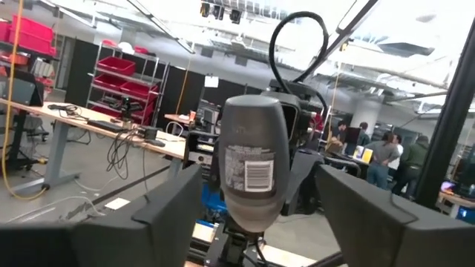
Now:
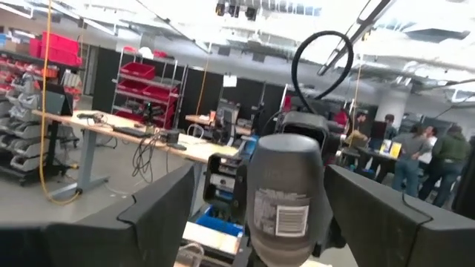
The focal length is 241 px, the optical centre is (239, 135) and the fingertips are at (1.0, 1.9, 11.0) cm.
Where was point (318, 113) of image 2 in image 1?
[293, 93]
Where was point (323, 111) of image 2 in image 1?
[298, 93]
